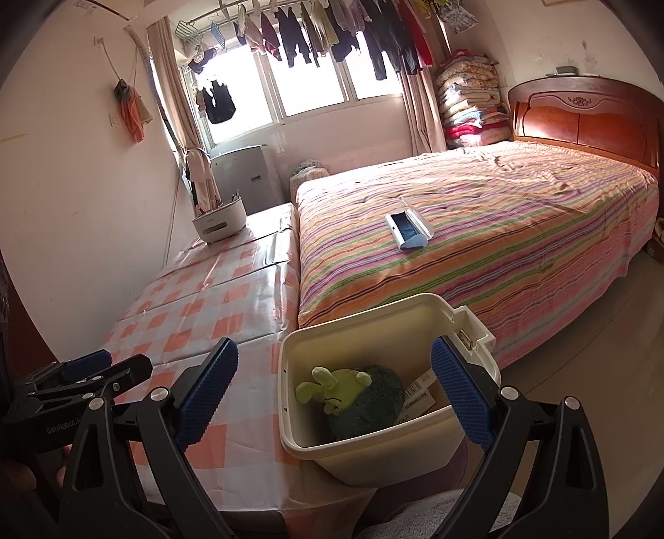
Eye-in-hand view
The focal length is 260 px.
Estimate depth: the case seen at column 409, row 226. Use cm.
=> approximately 50.6 cm
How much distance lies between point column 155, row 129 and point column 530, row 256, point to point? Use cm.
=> approximately 196.2 cm
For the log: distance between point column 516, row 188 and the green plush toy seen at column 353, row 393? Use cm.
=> approximately 71.3 cm
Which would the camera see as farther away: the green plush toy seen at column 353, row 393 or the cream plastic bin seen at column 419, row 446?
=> the green plush toy
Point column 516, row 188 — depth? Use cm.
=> approximately 57.9 cm
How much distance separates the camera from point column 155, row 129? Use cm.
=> approximately 116.3 cm
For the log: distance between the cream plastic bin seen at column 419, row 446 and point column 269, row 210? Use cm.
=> approximately 106.1 cm
